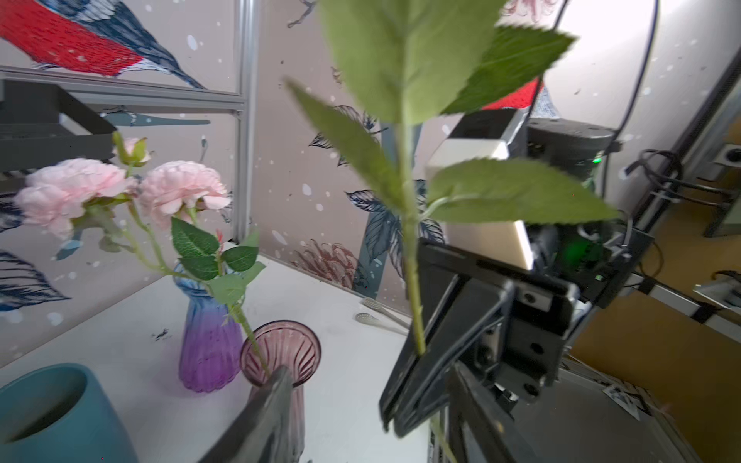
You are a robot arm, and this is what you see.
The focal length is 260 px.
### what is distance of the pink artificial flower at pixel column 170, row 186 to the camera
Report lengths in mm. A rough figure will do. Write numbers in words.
Two hundred forty-seven millimetres

